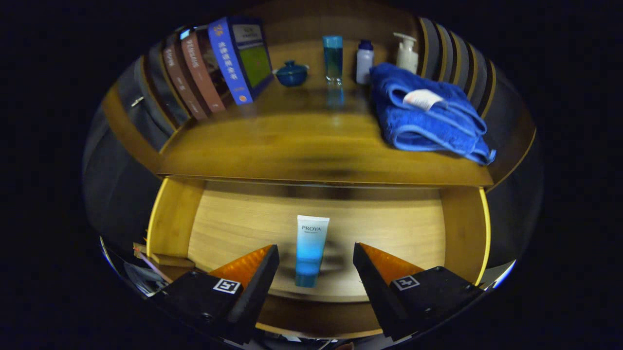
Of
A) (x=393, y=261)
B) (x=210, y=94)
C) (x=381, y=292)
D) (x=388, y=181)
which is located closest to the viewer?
(x=381, y=292)

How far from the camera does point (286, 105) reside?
0.227m

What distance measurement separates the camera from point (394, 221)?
0.689 ft

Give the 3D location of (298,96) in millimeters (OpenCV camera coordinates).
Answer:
(-31, -170, 242)

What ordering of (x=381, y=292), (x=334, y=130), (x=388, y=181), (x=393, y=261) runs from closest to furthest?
1. (x=381, y=292)
2. (x=393, y=261)
3. (x=388, y=181)
4. (x=334, y=130)

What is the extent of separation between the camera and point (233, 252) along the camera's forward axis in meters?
0.209

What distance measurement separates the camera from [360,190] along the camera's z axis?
240 mm

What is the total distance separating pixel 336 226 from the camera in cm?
21.8

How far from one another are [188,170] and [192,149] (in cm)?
5.2

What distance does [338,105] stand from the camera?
215mm

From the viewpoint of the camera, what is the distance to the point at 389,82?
0.121m

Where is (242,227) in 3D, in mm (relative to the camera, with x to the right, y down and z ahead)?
(-117, 85, 228)

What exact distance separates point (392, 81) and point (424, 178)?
0.395ft

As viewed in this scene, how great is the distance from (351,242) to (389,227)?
6.1 cm

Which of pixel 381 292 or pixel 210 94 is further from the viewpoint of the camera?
pixel 210 94

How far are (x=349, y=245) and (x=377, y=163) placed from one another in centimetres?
13.6

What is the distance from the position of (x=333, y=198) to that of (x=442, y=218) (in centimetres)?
19.6

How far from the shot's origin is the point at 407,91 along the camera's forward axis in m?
0.116

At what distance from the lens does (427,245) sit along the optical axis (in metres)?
0.183

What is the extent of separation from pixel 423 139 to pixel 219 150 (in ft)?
0.814

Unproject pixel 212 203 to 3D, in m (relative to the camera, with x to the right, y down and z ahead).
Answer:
(-0.195, 0.048, 0.256)

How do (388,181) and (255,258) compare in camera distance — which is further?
(388,181)

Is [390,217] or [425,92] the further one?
[390,217]
